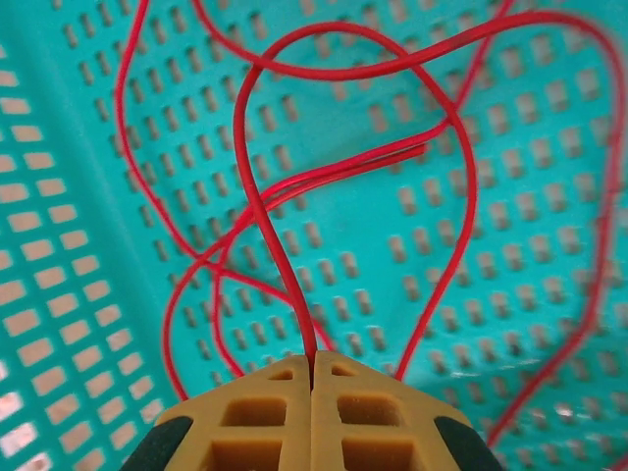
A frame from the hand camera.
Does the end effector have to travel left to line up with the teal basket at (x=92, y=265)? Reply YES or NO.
YES

